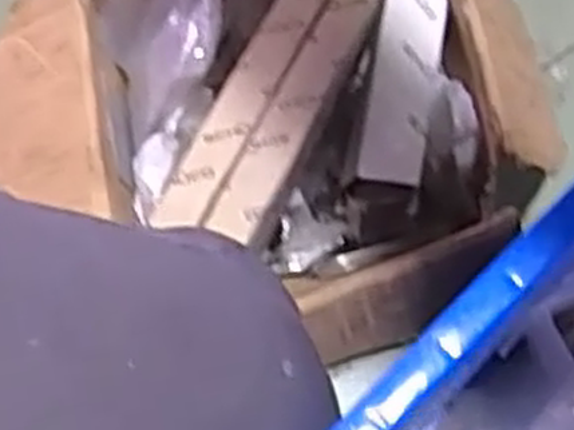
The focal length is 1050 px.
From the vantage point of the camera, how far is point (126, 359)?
42.1 cm

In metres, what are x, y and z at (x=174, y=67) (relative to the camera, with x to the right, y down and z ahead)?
(-0.068, -0.089, 0.638)

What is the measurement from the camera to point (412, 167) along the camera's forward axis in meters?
0.66

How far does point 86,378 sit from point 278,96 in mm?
257

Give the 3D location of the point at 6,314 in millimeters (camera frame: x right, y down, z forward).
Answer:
(-107, 38, 404)

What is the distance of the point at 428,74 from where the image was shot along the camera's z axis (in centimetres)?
68.8

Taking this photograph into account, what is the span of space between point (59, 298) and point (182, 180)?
0.598 feet

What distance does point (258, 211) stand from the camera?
1.894 feet

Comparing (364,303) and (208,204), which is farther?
(364,303)

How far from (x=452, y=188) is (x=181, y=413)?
35.3cm

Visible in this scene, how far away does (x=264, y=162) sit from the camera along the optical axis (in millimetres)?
592

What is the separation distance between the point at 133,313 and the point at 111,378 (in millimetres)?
28

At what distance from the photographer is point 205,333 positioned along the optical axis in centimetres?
44.0

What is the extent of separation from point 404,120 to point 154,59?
16.3cm

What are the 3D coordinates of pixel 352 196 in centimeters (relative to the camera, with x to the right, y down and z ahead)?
(4.3, -1.2, 68.2)

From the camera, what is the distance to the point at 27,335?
406 mm

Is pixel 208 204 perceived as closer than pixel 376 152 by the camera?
Yes

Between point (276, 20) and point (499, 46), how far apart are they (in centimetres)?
14.2

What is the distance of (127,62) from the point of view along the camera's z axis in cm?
73.1

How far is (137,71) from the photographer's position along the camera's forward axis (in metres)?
0.72
